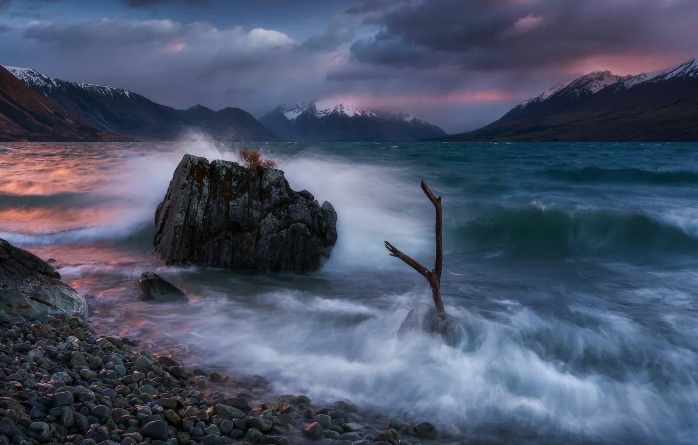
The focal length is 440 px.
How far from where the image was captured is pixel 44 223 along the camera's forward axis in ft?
69.1

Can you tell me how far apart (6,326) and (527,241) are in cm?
1858

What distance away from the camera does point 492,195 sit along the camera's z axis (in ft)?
92.7

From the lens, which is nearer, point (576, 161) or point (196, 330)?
point (196, 330)

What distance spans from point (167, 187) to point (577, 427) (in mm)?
19296

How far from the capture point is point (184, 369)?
23.5 ft

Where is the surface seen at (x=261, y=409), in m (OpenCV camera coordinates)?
(-1.21, 2.59, 6.09)

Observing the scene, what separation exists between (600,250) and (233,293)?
15.2 meters

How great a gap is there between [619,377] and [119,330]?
9.62 metres

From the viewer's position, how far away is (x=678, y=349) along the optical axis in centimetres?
911

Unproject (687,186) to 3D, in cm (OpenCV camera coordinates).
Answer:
(2572, -273, 3344)

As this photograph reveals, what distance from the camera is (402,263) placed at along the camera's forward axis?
51.8ft

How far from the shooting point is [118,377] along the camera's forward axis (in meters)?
6.24

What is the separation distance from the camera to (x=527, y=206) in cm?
2414

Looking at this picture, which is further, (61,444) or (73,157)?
(73,157)

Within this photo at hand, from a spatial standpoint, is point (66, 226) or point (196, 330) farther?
point (66, 226)

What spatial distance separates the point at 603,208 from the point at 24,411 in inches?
1018

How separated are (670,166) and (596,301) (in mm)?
44447

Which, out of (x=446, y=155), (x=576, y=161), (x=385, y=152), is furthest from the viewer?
(x=385, y=152)

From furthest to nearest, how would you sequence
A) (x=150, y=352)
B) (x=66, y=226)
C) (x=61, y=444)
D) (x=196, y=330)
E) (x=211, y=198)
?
(x=66, y=226) > (x=211, y=198) > (x=196, y=330) > (x=150, y=352) > (x=61, y=444)

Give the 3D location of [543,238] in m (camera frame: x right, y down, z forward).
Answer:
(8.81, 0.75, 19.89)

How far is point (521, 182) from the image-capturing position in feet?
114

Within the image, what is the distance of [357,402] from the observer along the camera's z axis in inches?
274
